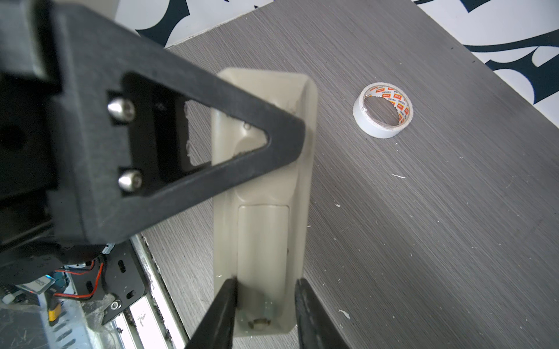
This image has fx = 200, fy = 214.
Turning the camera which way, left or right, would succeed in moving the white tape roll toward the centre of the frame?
right

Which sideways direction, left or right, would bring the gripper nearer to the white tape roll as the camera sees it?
right

